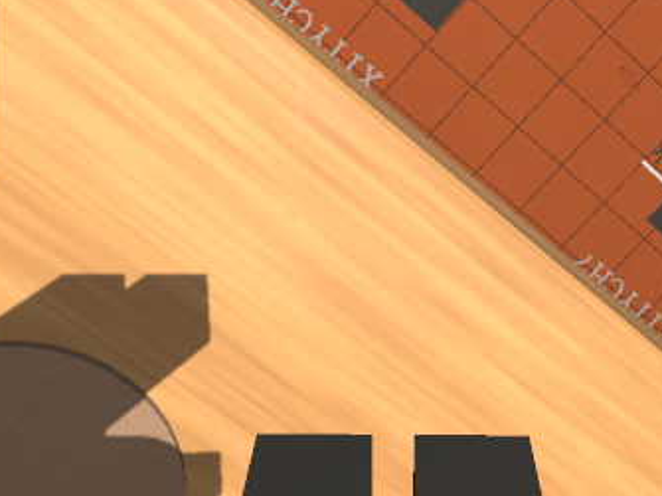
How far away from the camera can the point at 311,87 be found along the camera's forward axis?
12.95 inches

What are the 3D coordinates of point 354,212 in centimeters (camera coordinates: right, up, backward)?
(0.7, 1.1, -34.3)

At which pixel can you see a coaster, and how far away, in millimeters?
(22, 479), 366 millimeters

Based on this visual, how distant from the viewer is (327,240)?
345 millimetres

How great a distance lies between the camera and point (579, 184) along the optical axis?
1.030 meters

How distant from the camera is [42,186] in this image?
0.337 m

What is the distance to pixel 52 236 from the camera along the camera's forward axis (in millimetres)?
342

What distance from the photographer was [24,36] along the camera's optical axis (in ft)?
1.056

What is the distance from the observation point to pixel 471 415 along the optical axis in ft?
1.208

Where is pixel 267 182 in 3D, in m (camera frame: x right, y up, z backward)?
(-0.018, 0.019, -0.339)

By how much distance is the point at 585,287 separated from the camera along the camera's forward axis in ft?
1.167
